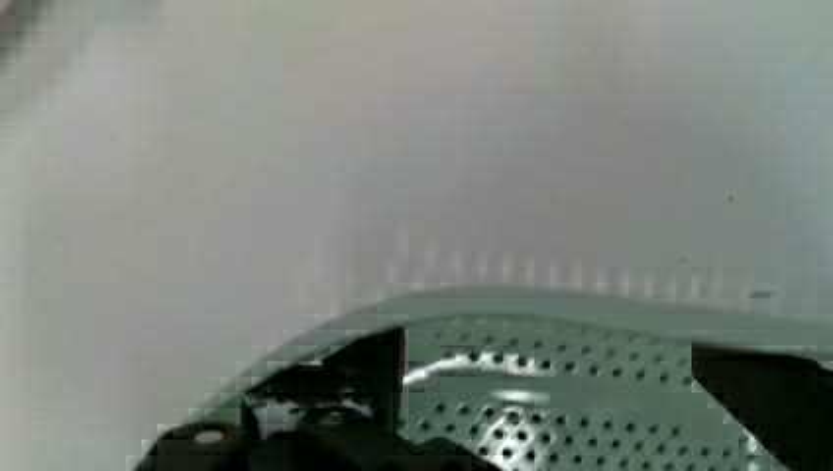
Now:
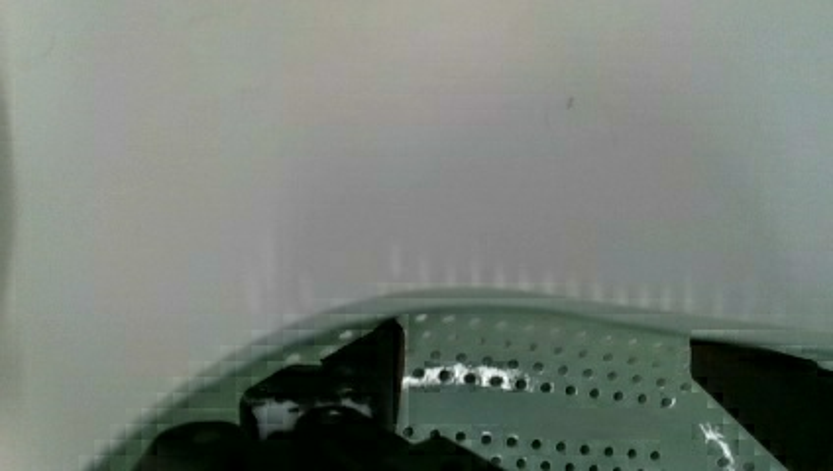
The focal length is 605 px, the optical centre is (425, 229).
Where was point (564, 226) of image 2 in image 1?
out of view
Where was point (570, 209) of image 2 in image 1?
out of view
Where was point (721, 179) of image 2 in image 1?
out of view
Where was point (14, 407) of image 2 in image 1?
out of view
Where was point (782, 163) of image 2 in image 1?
out of view
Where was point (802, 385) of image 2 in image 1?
on the gripper
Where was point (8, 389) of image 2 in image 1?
out of view
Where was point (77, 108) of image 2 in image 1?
out of view
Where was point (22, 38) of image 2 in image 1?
out of view
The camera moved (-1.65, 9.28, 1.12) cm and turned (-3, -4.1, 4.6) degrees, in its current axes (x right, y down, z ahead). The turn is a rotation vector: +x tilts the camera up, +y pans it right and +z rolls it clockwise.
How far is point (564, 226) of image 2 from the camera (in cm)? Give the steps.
In image 1: out of view, so can't triangulate
Estimated depth: about 18.0 cm
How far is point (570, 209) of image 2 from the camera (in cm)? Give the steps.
In image 1: out of view, so can't triangulate
Estimated depth: about 17.9 cm
